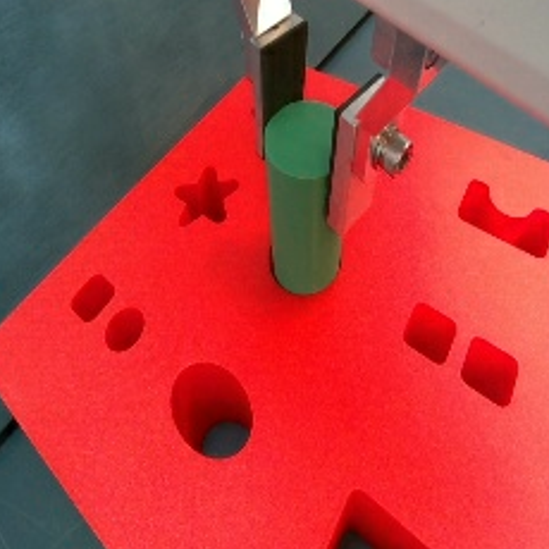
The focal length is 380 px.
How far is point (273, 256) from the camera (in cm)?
17.2
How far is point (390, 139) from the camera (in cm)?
10.6
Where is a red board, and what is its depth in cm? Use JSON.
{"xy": [438, 395], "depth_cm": 14.5}
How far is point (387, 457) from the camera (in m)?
0.136
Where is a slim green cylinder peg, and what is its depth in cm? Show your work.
Pixel: (299, 139)
Edges: (270, 199), (325, 196)
Apparent size = sqrt((325 - 270)**2 + (199 - 196)**2) = 55 px
Actual size ~ 2.1 cm
Depth = focal length * actual size / apparent size = 380 * 2.1 / 55 = 14.5 cm
